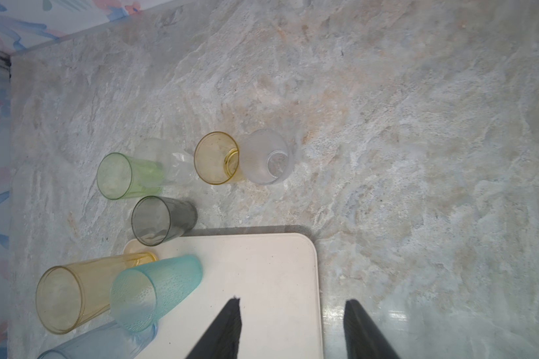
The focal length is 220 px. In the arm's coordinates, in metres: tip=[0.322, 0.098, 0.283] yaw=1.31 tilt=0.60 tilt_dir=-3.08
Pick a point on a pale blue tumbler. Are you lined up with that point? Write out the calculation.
Pale blue tumbler: pixel (150, 287)
Going straight down, the gripper lands at: (332, 236)
Gap right in the image ≈ -0.237 m
Gap up in the image ≈ -0.059 m
Image right, in the arm's axes = (cos(yaw), sin(yaw)) = (cos(1.31), sin(1.31)) = (0.258, 0.966)
Image up, in the arm's axes = (-sin(yaw), cos(yaw)) = (-0.966, 0.258)
Move = gap right · image right + gap up · image up = -0.237 · (0.258, 0.966) + (-0.059) · (-0.966, 0.258) = (-0.004, -0.244) m
Goal = tip + move = (0.322, 0.098) + (-0.004, -0.244) = (0.318, -0.146) m
Distance to move = √((-0.004)² + (-0.244)²) = 0.244 m
Lined up (within 0.02 m)? 0.244 ≥ 0.02, so no
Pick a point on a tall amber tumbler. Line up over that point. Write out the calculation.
Tall amber tumbler: pixel (73, 287)
Going straight down, the gripper lands at: (332, 236)
Gap right in the image ≈ -0.337 m
Gap up in the image ≈ -0.061 m
Image right, in the arm's axes = (cos(yaw), sin(yaw)) = (cos(1.31), sin(1.31)) = (0.258, 0.966)
Image up, in the arm's axes = (-sin(yaw), cos(yaw)) = (-0.966, 0.258)
Move = gap right · image right + gap up · image up = -0.337 · (0.258, 0.966) + (-0.061) · (-0.966, 0.258) = (-0.028, -0.341) m
Goal = tip + move = (0.322, 0.098) + (-0.028, -0.341) = (0.294, -0.243) m
Distance to move = √((-0.028)² + (-0.341)²) = 0.342 m
Lined up before the move (within 0.02 m)? 0.342 ≥ 0.02, so no
